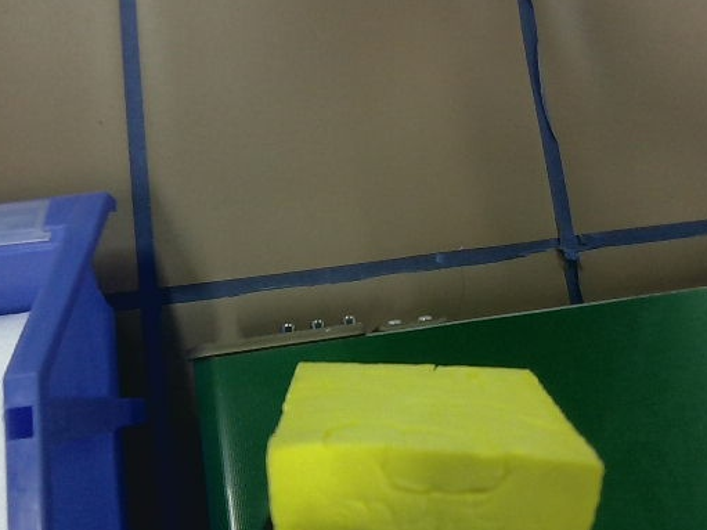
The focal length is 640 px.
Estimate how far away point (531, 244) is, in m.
0.376
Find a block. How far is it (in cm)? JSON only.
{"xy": [436, 489], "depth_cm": 12.7}
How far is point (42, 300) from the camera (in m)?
0.248
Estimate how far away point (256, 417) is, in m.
0.282
